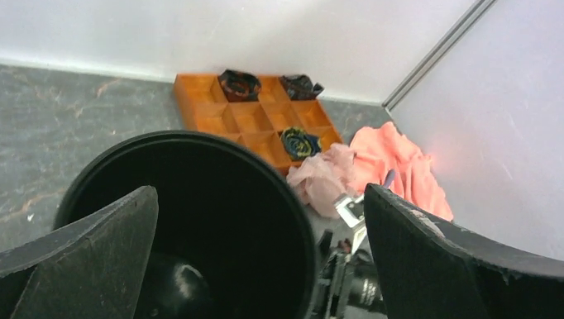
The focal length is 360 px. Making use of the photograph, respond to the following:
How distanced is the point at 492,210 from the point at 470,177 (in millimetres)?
96

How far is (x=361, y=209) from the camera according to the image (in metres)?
0.447

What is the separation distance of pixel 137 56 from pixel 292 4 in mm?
346

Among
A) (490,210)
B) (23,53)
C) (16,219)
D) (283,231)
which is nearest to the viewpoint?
(283,231)

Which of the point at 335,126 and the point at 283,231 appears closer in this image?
the point at 283,231

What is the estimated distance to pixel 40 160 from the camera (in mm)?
556

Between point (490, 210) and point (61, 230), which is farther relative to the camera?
point (490, 210)

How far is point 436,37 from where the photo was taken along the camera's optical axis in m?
0.972

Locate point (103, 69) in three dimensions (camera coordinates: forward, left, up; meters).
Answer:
(0.716, 0.371, 0.188)

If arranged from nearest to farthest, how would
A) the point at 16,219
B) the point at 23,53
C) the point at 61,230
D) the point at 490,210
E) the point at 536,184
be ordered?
the point at 61,230 < the point at 16,219 < the point at 23,53 < the point at 536,184 < the point at 490,210

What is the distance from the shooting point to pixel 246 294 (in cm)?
42.9

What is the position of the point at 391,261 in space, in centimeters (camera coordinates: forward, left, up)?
(11.9, -3.5, -3.3)

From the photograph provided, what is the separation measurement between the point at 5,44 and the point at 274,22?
524 millimetres

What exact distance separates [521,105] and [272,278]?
751 millimetres

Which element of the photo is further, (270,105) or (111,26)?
(270,105)

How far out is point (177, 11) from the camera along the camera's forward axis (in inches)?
26.68

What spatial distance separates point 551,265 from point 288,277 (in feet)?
1.115

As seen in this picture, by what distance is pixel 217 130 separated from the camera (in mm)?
754

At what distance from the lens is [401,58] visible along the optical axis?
1000mm

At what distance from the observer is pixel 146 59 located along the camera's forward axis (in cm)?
74.4

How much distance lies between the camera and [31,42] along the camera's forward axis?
24.92 inches

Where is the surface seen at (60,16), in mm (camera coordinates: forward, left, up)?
(612, 400, 259)

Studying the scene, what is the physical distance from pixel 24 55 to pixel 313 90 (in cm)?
61.6
